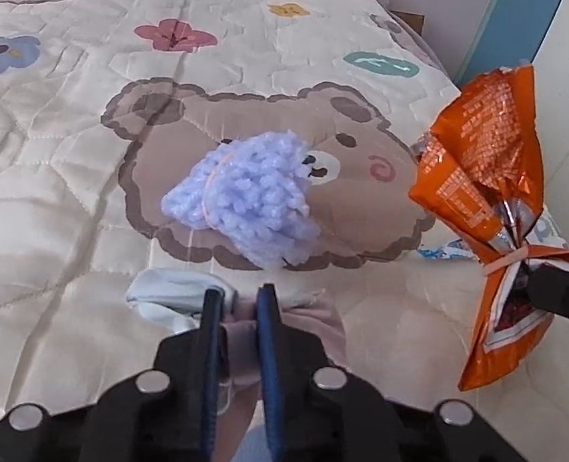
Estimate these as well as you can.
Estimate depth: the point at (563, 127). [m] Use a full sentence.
Measured from the camera, the point at (563, 127) is 1.009 meters away.
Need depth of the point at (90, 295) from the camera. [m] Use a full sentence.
The camera's distance to the point at (90, 295) comes out to 0.164 meters.
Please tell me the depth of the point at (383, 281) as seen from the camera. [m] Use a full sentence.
The z-distance from the camera to the point at (383, 281) is 0.215 meters.
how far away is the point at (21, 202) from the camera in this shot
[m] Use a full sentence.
From the viewpoint of this photo, the point at (21, 202) is 0.183 meters away.
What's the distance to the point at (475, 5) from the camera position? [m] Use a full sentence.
The estimated depth of the point at (475, 5) from the camera is 1.365 meters.
